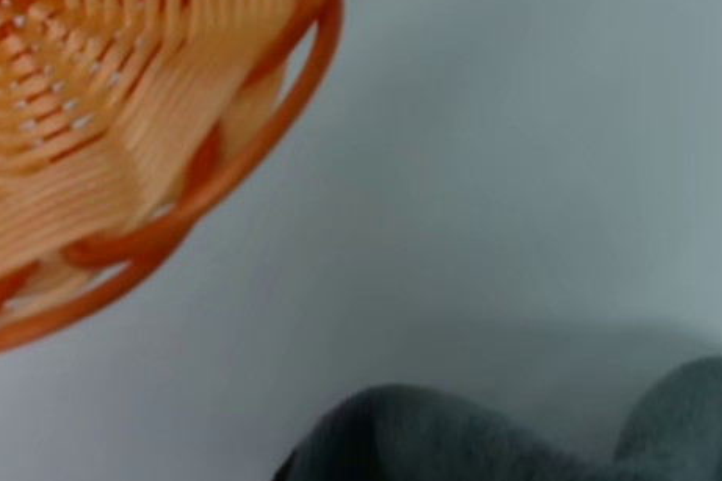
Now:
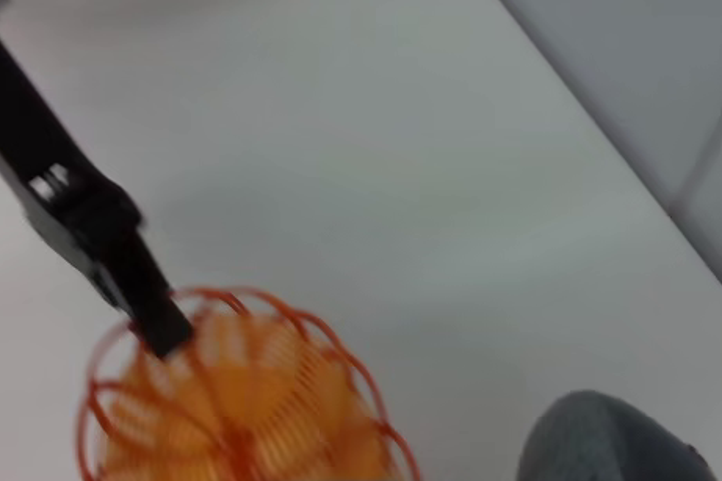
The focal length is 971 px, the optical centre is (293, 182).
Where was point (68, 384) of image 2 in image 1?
out of view
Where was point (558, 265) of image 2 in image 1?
out of view
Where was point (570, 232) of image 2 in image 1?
out of view
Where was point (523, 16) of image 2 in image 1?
out of view
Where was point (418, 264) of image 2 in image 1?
out of view
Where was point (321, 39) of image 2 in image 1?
out of view
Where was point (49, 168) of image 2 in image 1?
out of view
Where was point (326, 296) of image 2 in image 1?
out of view
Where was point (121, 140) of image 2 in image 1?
out of view
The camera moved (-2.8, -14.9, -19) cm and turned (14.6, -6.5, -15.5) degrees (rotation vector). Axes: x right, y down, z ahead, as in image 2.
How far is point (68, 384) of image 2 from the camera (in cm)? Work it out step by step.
In image 1: out of view, so can't triangulate
Estimated depth ≈ 52.2 cm
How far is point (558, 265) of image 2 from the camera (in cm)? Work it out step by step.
In image 1: out of view, so can't triangulate
Estimated depth ≈ 55.0 cm
